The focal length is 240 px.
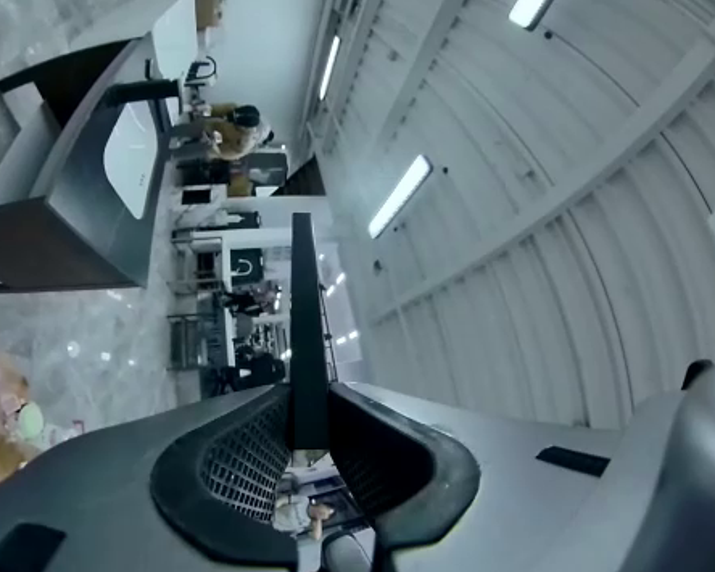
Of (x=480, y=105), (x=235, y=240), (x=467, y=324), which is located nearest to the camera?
(x=480, y=105)

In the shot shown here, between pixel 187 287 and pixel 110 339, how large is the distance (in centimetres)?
183.1

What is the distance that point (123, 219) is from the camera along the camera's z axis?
447mm

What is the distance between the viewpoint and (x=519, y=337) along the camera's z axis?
5.704 feet

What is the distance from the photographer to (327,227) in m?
3.992

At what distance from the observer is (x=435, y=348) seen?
261.5 cm

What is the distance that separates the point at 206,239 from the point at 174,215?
1.903 ft

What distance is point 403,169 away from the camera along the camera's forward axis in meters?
2.693

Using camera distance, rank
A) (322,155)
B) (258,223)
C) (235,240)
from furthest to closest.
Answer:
1. (322,155)
2. (258,223)
3. (235,240)

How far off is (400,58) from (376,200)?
1844 mm

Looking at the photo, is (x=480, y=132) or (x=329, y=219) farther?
(x=329, y=219)

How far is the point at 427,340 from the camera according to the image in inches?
106.93

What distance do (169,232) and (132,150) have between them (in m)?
2.814

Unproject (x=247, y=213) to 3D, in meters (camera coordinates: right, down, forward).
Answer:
(-1.818, -1.218, 3.679)

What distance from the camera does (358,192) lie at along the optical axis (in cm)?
361.0

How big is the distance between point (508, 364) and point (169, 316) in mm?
3458

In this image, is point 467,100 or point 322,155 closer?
point 467,100

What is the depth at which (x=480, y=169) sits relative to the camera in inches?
71.97

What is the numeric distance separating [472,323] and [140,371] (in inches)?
116.67

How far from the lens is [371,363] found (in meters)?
3.547

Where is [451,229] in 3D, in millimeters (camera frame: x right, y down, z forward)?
(880, -506, 2226)

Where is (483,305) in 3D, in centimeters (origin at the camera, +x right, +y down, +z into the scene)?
(106.4, 16.9, 202.7)
